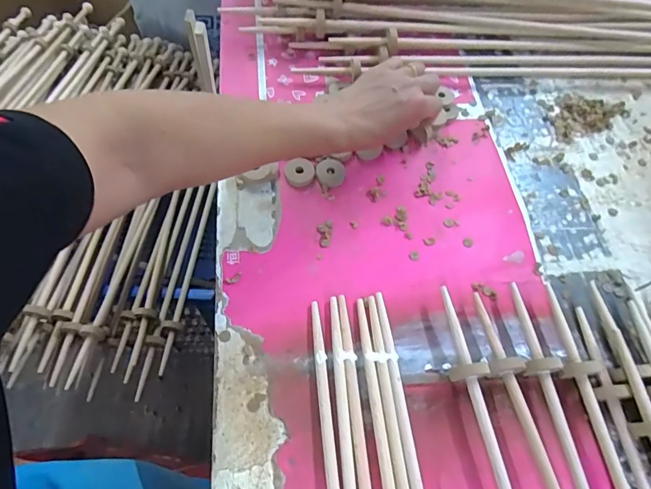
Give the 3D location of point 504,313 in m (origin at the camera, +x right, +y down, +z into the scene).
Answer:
(0.183, 0.070, 0.442)

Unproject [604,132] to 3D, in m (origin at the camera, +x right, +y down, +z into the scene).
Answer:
(0.368, -0.149, 0.572)

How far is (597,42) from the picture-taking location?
61.5 cm

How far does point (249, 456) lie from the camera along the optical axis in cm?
36.2

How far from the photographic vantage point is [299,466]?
1.182 feet

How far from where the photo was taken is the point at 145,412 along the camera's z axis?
0.96 m

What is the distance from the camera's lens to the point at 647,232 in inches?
20.04

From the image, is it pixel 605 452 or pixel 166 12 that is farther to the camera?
pixel 166 12

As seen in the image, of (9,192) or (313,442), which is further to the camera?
(313,442)

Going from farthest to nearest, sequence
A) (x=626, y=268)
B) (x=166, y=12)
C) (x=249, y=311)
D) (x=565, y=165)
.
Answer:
(x=166, y=12) > (x=565, y=165) > (x=626, y=268) > (x=249, y=311)

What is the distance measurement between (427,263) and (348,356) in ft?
0.45

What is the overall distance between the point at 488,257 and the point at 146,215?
20.76 inches

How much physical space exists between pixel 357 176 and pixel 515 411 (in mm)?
292

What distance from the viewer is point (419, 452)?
37.8 centimetres

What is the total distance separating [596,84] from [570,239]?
0.891 feet

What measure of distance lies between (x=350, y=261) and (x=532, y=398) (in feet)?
0.71

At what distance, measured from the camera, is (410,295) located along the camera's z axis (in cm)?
44.4

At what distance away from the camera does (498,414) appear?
1.308 feet

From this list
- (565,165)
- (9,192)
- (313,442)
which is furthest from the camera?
(565,165)

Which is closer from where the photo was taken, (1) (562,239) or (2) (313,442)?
(2) (313,442)

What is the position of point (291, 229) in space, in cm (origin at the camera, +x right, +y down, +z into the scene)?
(-3.7, -1.7, 46.6)

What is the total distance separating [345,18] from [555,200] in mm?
354

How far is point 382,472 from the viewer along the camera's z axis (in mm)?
365
